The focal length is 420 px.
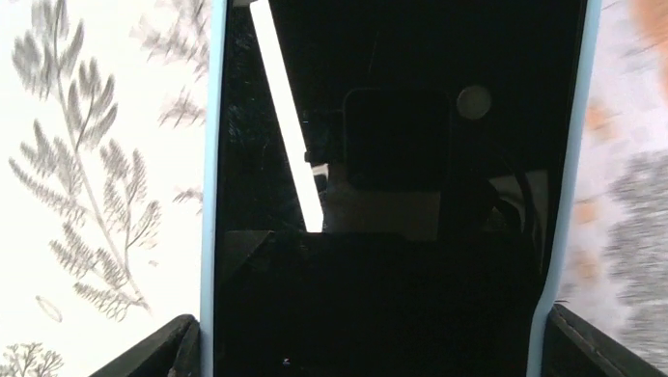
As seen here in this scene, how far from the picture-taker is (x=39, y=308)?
138 mm

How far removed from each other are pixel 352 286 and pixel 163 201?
0.090 m

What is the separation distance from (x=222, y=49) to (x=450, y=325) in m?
0.071

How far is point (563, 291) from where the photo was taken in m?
0.196

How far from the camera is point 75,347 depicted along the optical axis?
0.141 m

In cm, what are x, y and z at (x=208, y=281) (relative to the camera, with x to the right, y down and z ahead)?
(-2.5, 1.9, 8.7)

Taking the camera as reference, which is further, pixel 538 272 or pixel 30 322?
pixel 30 322

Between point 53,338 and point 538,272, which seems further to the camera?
point 53,338

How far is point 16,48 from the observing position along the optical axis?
135 millimetres

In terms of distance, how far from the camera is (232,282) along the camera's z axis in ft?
0.282

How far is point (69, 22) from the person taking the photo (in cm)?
13.8

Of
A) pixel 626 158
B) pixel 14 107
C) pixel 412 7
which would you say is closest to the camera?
pixel 412 7

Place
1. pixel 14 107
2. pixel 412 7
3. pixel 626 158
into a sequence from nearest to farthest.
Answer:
pixel 412 7 → pixel 14 107 → pixel 626 158

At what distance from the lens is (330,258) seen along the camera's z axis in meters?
0.084

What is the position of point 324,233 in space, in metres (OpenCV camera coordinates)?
(-0.002, 0.009, 0.084)

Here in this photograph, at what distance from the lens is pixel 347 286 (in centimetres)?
8.5

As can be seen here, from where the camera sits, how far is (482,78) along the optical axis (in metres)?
0.079

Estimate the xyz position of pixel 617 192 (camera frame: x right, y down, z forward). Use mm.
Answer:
(146, 2, 203)

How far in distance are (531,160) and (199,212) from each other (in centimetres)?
11.3

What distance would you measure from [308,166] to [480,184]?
0.035m

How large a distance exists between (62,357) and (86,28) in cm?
10.8
